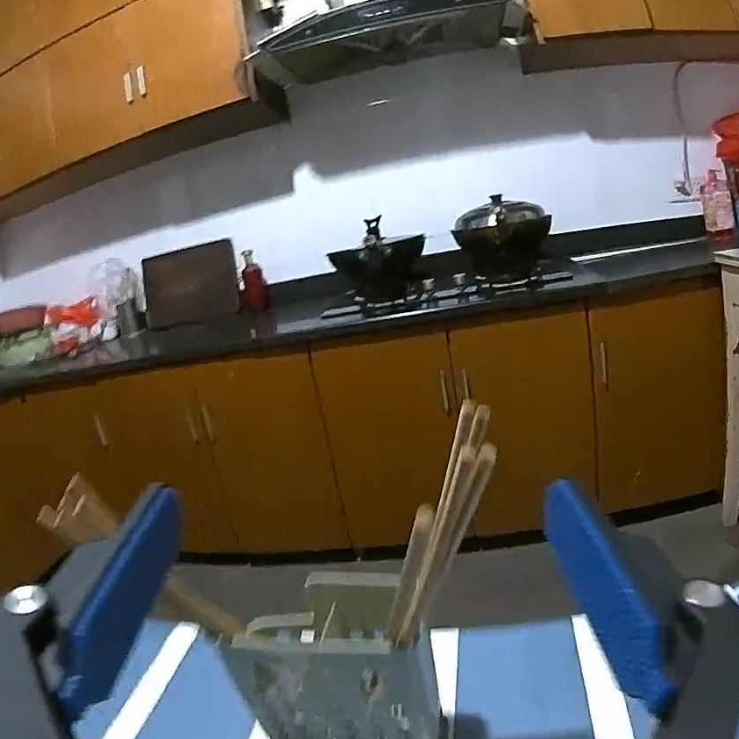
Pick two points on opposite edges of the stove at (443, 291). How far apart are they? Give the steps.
Actual span ≈ 78.2 cm
Opposite edges: (322, 312), (573, 270)
Apparent span = √((573 - 322)² + (312 - 270)²) = 254 px
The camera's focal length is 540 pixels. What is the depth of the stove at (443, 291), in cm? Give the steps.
Distance from the camera = focal length · actual span / apparent span = 540 · 78.2 / 254 = 166.3 cm
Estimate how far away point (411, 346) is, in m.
1.436
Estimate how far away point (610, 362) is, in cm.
135.4
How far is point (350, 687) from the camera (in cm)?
27.8
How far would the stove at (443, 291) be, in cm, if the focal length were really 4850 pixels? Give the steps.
Distance from the camera = focal length · actual span / apparent span = 4850 · 78.2 / 254 = 1493.2 cm
